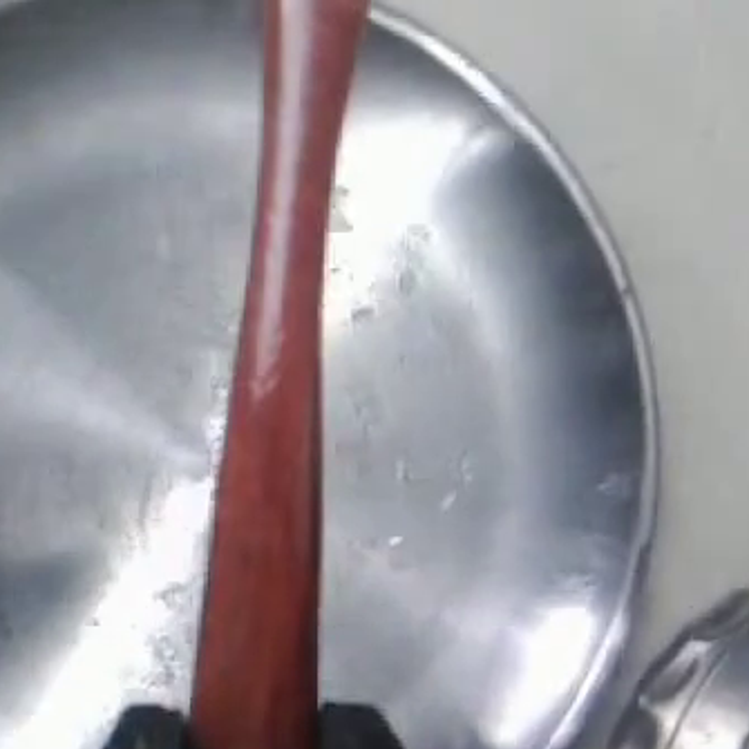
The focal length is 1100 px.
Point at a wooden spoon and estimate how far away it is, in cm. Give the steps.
Pixel: (256, 671)
Endpoints: (217, 491), (320, 498)
Span in the image = √((320 − 217)² + (498 − 491)²) = 103 px
True span ≈ 1.1 cm
Distance = focal length × true span / span in the image = 1100 × 1.1 / 103 = 11.7 cm
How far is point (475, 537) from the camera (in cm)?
25.5
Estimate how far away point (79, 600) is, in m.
0.230
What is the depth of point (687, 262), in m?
0.273
